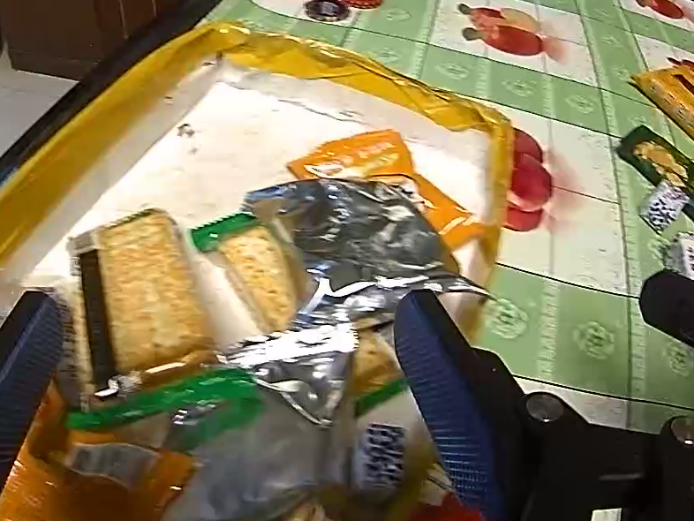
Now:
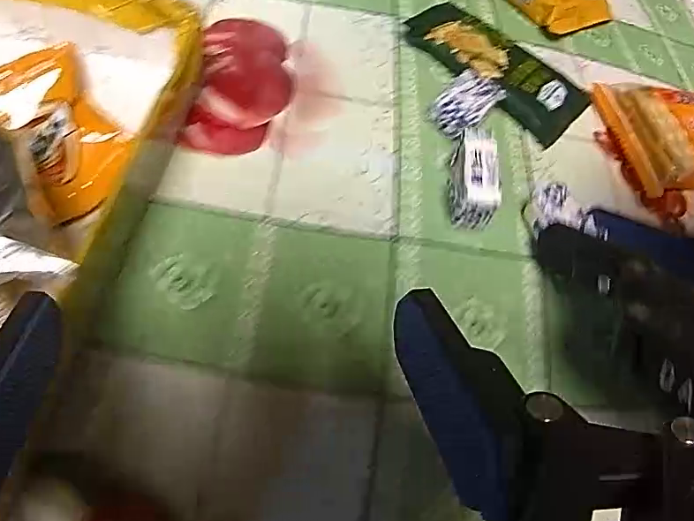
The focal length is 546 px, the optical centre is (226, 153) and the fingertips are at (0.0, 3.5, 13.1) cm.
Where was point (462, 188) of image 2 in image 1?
[683, 272]
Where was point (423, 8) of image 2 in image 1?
[627, 129]
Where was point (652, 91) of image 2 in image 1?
out of view
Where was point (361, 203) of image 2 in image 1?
[606, 271]
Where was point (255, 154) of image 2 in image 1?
[536, 231]
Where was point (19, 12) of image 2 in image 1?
[343, 96]
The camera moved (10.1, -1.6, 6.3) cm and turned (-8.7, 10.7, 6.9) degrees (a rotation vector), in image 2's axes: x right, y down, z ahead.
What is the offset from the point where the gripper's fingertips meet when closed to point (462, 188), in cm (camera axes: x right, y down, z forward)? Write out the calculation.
Same point in image 1: (683, 272)
Lens distortion: too large to triangulate
Depth by eye: about 18.7 cm
Right of the camera: about 8.7 cm
Down from the camera: about 1.3 cm
Offset = (right, down, depth) - fingertips = (8.7, 1.3, 18.7) - (0.0, 3.5, 13.1) = (8.7, -2.2, 5.6) cm
Between the fingers? no
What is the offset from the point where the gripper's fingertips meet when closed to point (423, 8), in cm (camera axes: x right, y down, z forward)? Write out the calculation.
Same point in image 1: (627, 129)
Lens distortion: too large to triangulate
Depth by eye: about 27.5 cm
Right of the camera: about 10.7 cm
Down from the camera: about -7.8 cm
Offset = (right, down, depth) - fingertips = (10.7, -7.8, 27.5) - (0.0, 3.5, 13.1) = (10.7, -11.3, 14.4) cm
Between the fingers? no
